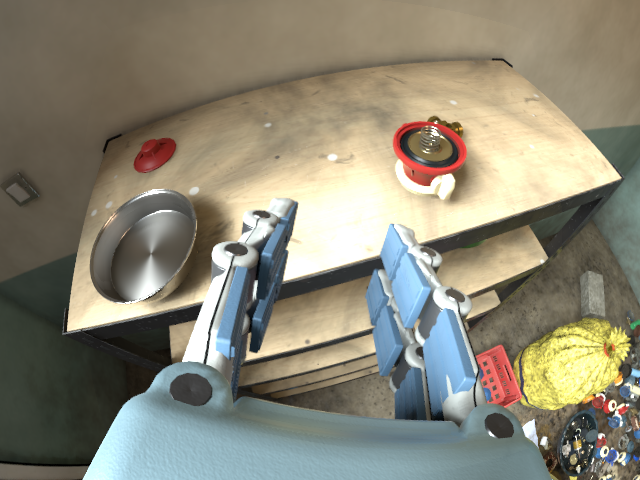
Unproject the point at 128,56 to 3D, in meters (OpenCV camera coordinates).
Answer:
(-0.324, -0.310, 0.387)

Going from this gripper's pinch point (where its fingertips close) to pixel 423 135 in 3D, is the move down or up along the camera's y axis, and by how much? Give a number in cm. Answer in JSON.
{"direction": "up", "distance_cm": 13.2}

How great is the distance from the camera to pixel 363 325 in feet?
1.890

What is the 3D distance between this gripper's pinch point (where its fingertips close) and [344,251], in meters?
0.177

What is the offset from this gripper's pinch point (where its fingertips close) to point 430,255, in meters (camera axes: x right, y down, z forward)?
(0.040, -0.008, -0.022)

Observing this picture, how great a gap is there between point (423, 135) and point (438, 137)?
0.024m

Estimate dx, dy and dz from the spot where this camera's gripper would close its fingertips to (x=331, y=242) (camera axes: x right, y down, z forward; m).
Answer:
(0.006, -0.012, 0.183)

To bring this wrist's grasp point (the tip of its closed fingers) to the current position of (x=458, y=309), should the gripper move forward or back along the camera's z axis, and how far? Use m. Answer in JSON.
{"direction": "back", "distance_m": 0.056}

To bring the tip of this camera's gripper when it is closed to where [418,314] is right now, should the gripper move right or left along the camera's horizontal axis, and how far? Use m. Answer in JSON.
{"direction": "right", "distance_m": 0.029}

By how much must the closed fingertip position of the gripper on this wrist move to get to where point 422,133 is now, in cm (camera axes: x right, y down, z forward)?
(10.2, -12.8, 15.5)

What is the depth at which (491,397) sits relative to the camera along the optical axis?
1275 millimetres

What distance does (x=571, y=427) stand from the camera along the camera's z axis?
1050mm

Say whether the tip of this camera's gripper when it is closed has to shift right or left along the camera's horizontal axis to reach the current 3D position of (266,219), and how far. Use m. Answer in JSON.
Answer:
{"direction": "left", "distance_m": 0.028}

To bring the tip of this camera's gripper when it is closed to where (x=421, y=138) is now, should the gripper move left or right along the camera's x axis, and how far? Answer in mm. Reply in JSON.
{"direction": "right", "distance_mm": 103}

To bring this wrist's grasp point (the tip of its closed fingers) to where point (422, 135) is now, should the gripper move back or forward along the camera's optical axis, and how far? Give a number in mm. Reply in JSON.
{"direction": "forward", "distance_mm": 157}

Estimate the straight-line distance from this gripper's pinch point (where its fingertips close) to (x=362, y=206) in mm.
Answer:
216

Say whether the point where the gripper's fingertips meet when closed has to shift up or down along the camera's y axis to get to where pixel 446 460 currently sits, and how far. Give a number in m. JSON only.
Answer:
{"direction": "down", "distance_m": 0.023}

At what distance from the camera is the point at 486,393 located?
1260 millimetres

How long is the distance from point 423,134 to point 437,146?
0.023 meters

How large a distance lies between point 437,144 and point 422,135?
0.064 ft
